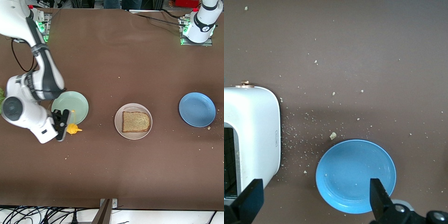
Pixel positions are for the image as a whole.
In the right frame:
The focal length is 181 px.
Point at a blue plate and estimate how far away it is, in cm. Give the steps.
Location: (354, 175)
Edge pixels: (325, 200), (385, 151)
Size in pixels = sqrt((385 - 325)^2 + (200 - 151)^2) = 77 px
True size ≈ 19.7 cm
Distance from the camera = focal length * true size / size in pixels = 181 * 19.7 / 77 = 46.3 cm
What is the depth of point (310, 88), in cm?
43.6
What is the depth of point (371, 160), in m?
0.452
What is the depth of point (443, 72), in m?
0.421
